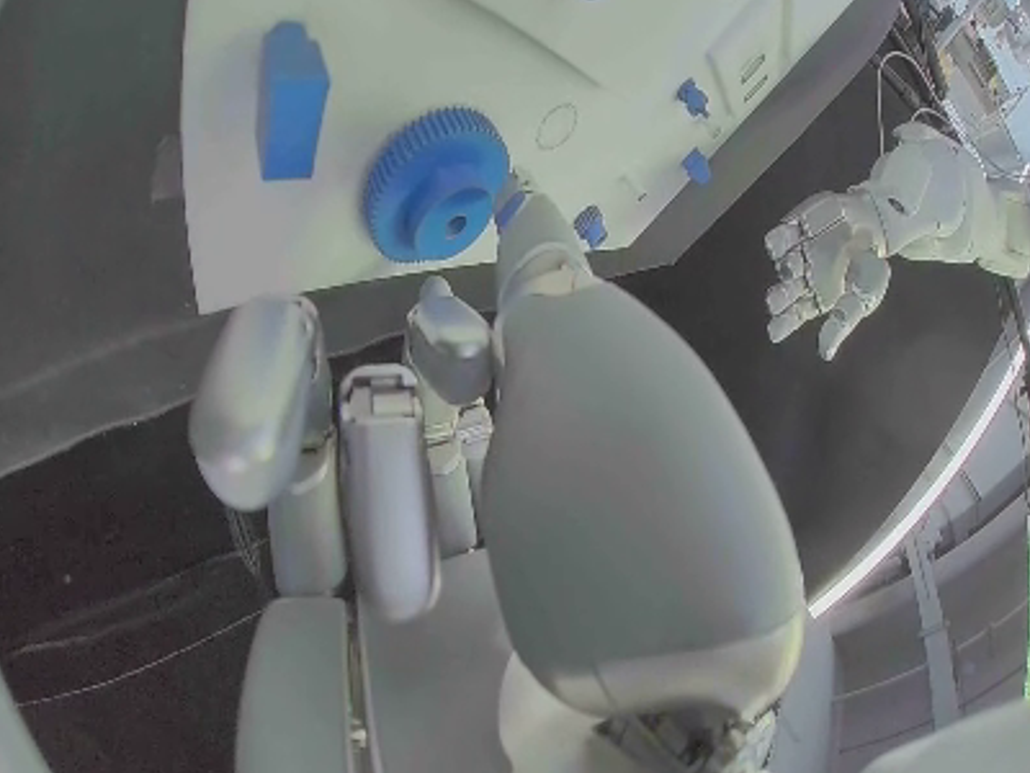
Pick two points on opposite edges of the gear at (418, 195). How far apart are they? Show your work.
Actual size ~ 5.8 cm
Edges: (364, 223), (505, 153)
Apparent size = sqrt((505 - 364)**2 + (223 - 153)**2) = 157 px
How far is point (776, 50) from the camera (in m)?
0.196
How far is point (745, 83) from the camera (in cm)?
20.8
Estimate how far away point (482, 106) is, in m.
0.121
